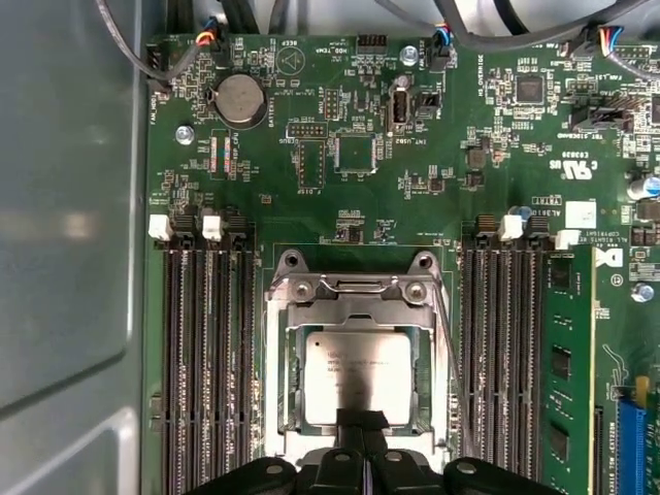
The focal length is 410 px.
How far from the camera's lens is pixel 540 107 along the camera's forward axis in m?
0.17

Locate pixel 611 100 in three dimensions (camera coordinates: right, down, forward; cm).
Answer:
(12.0, -6.5, 17.2)

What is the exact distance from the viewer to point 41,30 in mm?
113

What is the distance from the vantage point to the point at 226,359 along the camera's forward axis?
0.555 feet

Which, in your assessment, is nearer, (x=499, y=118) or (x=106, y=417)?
(x=106, y=417)

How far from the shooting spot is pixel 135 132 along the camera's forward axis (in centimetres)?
16.7

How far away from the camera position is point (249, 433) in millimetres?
170

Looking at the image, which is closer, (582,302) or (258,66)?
(582,302)

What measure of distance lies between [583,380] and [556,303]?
30 millimetres

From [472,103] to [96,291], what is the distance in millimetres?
165

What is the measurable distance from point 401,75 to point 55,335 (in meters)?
0.15

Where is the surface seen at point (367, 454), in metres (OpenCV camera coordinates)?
(0.011, 0.057, 0.114)

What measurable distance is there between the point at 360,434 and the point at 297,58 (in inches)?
5.87

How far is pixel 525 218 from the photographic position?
0.538 ft

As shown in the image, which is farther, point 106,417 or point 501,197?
point 501,197

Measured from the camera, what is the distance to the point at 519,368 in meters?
0.17

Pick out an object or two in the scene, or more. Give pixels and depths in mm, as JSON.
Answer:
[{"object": "green motherboard", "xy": [340, 197], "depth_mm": 172}, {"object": "silvery cpu cover", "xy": [351, 297], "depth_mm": 166}, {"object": "grey case wall", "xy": [62, 259], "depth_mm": 124}]

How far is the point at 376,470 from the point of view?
102 mm
